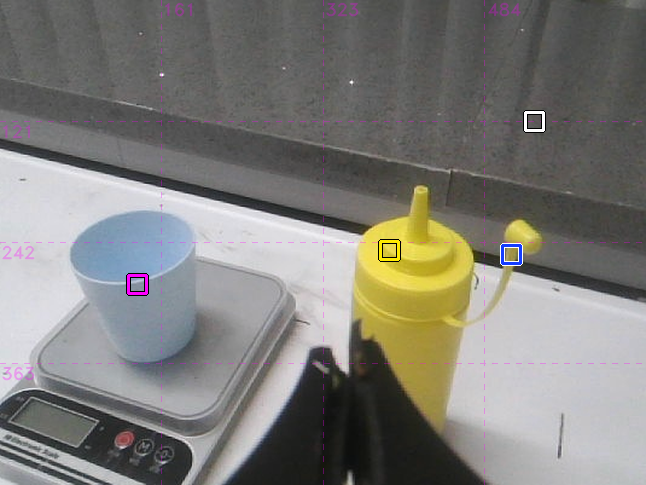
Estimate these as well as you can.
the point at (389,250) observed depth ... 12 inches
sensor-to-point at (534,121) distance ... 23 inches
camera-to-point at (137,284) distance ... 14 inches
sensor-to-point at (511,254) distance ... 9 inches
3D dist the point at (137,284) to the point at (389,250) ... 6 inches
